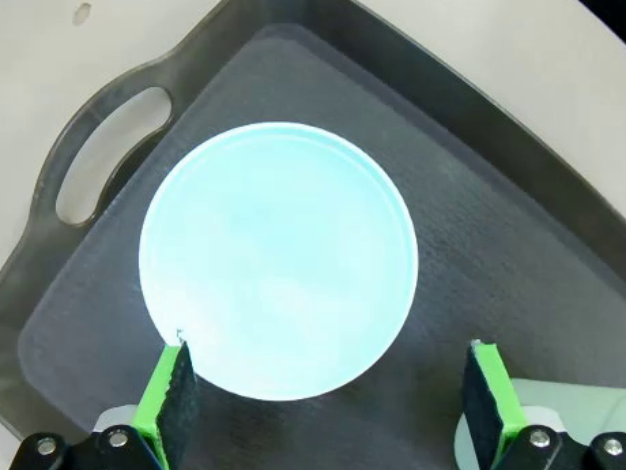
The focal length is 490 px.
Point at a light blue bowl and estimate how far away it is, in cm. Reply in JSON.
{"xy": [279, 241], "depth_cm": 19.7}
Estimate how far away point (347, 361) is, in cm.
19.3
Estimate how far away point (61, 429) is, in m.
0.216
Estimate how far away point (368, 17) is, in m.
0.249
